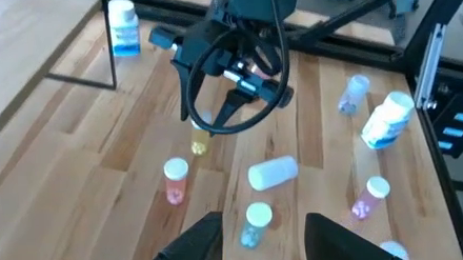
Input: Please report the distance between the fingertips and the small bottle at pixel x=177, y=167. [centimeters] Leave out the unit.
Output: 28.1
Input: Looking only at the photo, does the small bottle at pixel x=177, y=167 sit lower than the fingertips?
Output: no
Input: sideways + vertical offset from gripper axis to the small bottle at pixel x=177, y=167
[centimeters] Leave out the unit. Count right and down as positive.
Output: (-7.9, 7.1)
